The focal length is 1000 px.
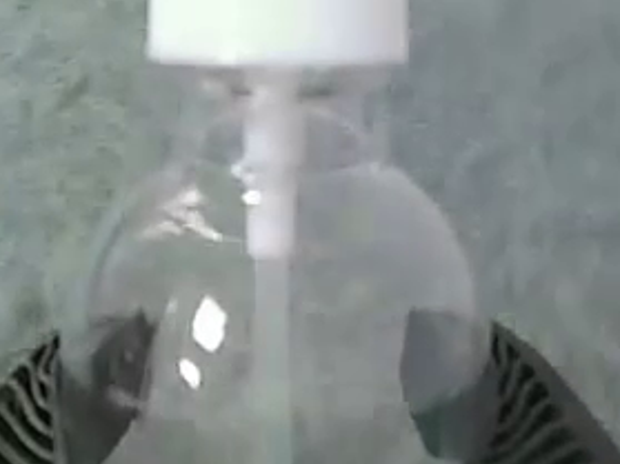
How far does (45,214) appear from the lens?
329 mm

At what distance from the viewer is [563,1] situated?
1.315 ft

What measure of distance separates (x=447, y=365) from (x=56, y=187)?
0.823 feet

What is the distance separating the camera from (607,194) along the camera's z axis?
357 millimetres

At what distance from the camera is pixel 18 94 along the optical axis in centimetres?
35.2

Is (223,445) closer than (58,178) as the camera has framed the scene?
Yes

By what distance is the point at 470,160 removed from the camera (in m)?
0.367

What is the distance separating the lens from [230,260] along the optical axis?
0.320ft

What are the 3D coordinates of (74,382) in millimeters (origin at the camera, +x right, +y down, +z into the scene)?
(-25, 16, 108)

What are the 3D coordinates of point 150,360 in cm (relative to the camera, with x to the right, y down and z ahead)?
(-1.6, 1.3, 10.1)

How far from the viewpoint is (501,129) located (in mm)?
372

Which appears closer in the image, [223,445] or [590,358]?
[223,445]

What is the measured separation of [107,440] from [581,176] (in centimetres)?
28.6

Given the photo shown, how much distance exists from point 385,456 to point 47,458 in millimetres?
33

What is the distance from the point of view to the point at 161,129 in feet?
1.136

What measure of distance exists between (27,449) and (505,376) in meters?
0.052

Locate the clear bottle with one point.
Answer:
(258,336)
